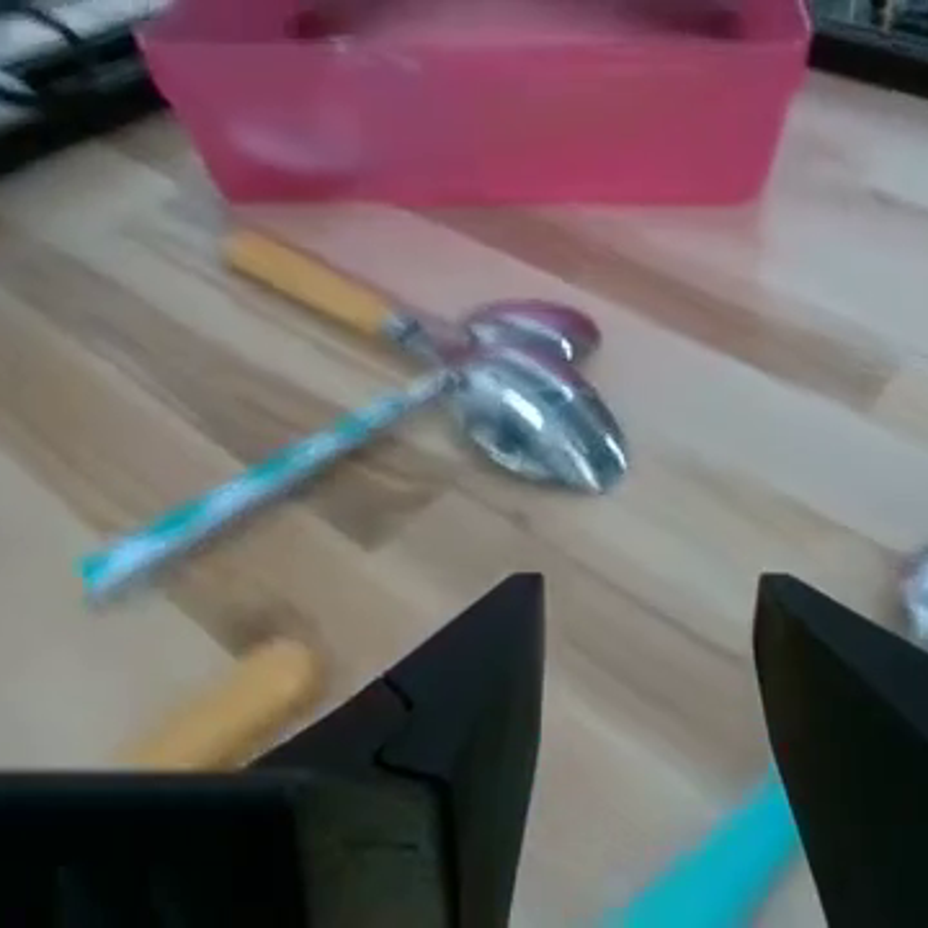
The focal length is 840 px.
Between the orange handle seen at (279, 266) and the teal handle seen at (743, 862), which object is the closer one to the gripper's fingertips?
The teal handle
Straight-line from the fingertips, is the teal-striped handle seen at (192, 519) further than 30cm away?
No
